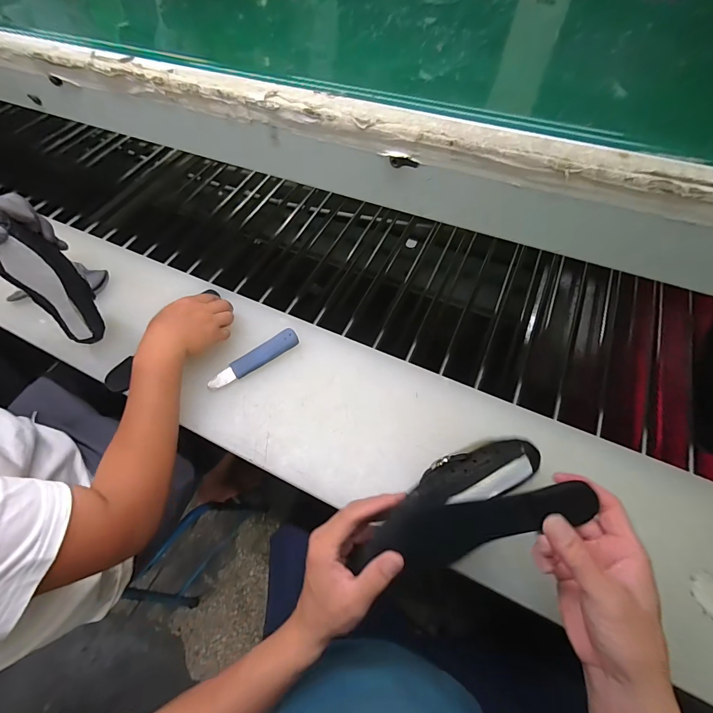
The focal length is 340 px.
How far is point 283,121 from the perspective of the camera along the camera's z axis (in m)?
0.35

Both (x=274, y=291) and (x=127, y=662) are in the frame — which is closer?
(x=274, y=291)

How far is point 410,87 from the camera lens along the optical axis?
1.190ft

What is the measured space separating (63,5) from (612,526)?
96.10 inches

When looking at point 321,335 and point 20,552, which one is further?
point 321,335

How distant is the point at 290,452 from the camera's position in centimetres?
48.2

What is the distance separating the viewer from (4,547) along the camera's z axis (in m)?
0.29

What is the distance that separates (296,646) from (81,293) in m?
0.55

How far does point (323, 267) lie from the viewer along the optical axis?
2.469 ft

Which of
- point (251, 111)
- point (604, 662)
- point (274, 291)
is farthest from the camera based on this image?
point (274, 291)

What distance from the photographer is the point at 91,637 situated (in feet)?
3.19

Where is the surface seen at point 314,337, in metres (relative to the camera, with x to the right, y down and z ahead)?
(-0.072, -0.033, 0.586)

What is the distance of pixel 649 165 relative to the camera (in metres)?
0.27

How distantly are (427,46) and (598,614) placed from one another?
599mm

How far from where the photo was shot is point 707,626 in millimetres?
377

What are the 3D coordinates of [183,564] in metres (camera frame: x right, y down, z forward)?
(-0.534, 0.641, 1.046)

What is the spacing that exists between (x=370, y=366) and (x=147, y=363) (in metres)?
0.32

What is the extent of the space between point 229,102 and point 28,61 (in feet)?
1.10

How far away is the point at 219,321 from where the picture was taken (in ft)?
1.77

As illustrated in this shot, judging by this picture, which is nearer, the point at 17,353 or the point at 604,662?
the point at 604,662

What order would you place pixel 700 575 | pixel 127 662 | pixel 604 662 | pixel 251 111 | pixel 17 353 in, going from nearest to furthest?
pixel 604 662 → pixel 251 111 → pixel 700 575 → pixel 17 353 → pixel 127 662

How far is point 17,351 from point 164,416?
0.66m

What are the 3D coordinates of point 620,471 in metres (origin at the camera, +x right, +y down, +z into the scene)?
(0.355, 0.155, 0.466)
